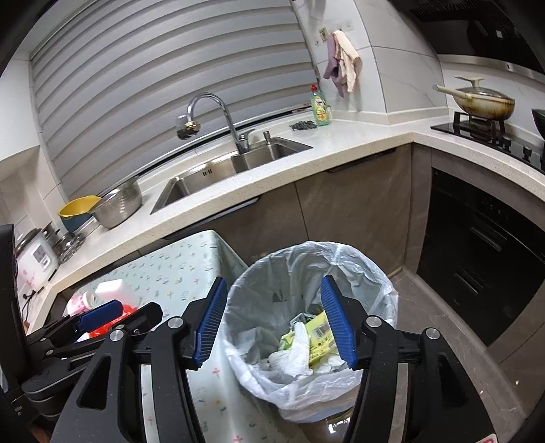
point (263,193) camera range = 56.1 cm
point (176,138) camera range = 93.5 cm
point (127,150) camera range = 86.7 cm
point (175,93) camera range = 81.0 cm
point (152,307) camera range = 13.6 cm
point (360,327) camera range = 7.7 cm
